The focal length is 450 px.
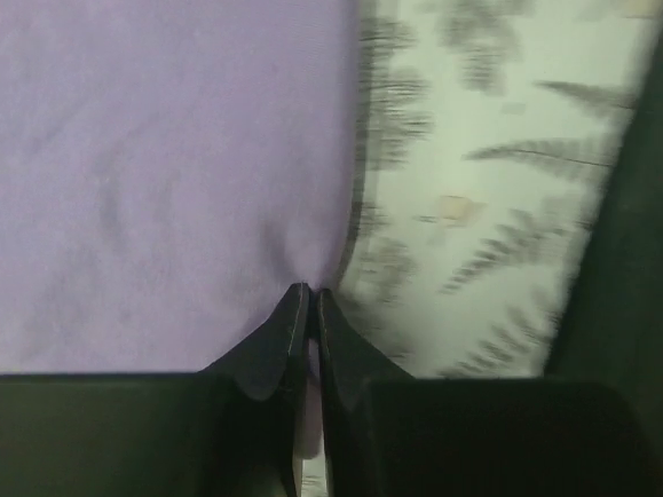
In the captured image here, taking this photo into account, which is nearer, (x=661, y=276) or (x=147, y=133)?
(x=661, y=276)

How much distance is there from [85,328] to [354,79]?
14.3 centimetres

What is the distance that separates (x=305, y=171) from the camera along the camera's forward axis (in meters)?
0.147

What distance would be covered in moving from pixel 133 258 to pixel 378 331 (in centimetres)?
9.6

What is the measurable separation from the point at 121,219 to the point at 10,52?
7.7 centimetres

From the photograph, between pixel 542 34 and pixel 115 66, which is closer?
pixel 542 34

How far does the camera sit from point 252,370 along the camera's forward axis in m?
0.079

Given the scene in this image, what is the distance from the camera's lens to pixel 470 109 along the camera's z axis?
13.4 cm

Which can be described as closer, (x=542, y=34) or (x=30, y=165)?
(x=542, y=34)

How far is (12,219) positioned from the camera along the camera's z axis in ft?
0.581

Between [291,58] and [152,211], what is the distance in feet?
0.244

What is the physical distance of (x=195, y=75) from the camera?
15.1cm

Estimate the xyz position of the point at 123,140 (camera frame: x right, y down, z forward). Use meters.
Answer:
(-0.077, -0.040, 0.161)

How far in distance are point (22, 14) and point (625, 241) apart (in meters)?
0.219

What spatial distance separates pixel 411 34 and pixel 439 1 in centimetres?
1.2

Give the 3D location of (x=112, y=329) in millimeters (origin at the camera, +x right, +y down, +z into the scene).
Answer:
(-87, 32, 176)

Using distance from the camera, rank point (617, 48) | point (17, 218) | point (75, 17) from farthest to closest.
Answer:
1. point (17, 218)
2. point (75, 17)
3. point (617, 48)

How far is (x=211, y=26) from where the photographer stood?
0.479 feet

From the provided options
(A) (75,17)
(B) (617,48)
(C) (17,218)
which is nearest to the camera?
(B) (617,48)

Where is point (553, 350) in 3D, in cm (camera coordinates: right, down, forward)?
(6.9, 3.2, 14.1)

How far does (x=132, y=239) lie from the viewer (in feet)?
0.550

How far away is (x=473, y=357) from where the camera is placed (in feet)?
0.483

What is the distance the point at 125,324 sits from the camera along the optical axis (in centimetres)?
17.4
